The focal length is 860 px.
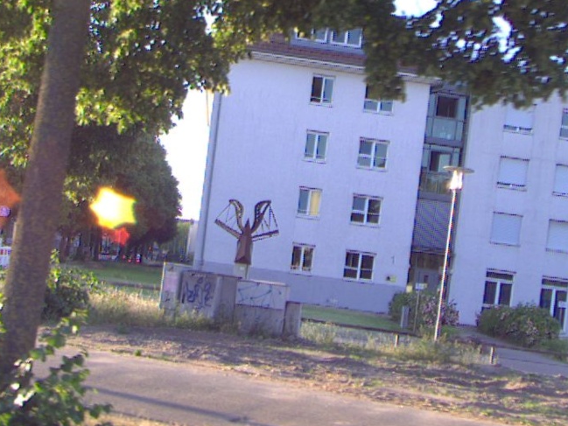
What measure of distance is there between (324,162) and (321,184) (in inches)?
42.0

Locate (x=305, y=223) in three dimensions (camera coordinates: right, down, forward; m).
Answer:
(1.07, 0.52, 42.77)

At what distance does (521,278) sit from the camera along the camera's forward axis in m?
43.5

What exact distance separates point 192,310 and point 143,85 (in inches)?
420

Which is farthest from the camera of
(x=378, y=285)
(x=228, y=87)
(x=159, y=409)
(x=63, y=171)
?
(x=378, y=285)

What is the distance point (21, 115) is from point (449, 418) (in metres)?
9.70

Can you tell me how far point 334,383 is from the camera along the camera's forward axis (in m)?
12.8

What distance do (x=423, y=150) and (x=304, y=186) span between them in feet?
20.4

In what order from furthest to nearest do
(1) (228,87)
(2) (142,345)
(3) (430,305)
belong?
(3) (430,305)
(2) (142,345)
(1) (228,87)

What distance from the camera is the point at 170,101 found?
915 cm

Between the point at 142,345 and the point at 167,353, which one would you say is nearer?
the point at 167,353

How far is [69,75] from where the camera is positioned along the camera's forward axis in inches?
244

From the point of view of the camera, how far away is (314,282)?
42.6 meters

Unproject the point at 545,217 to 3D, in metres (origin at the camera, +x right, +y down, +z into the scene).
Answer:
(13.10, 0.26, 43.74)

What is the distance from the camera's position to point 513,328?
34.5 meters

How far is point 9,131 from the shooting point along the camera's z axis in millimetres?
17232

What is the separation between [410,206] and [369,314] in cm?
574

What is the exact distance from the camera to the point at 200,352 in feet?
46.3

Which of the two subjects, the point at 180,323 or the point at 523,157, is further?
the point at 523,157

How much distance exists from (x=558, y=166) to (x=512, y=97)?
4039 cm

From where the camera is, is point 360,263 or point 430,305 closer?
point 430,305

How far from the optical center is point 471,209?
43.5m

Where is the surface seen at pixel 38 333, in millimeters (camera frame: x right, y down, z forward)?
(-1747, 830, 6055)
